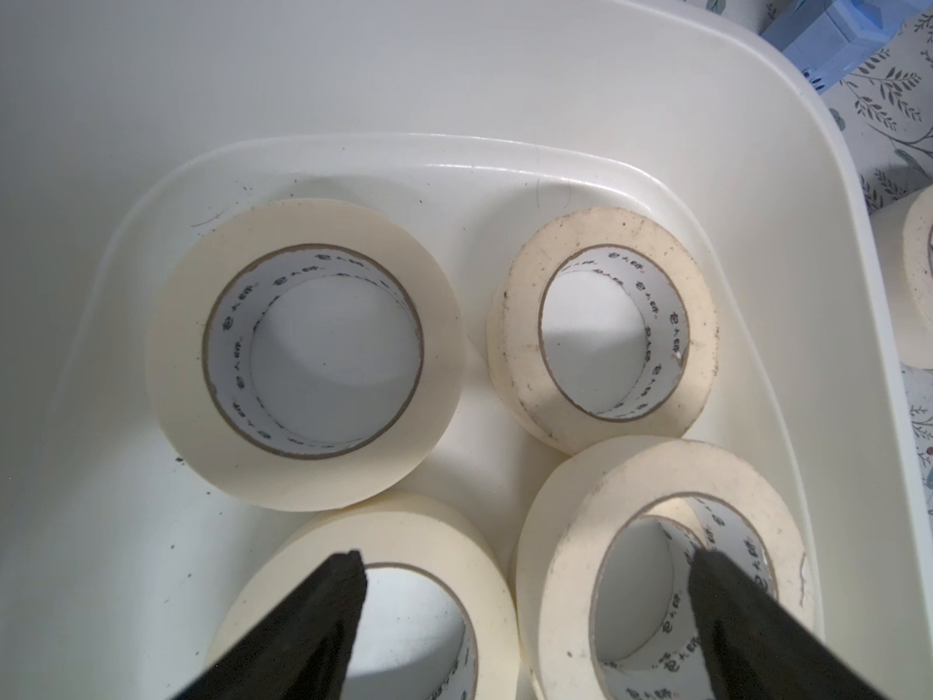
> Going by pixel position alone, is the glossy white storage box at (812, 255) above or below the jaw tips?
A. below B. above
B
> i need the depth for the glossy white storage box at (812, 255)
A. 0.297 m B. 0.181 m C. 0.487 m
B
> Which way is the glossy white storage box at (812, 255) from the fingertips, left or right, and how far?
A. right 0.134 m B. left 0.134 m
A
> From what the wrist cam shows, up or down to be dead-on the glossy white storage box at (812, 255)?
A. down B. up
B
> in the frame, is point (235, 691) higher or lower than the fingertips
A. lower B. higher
A
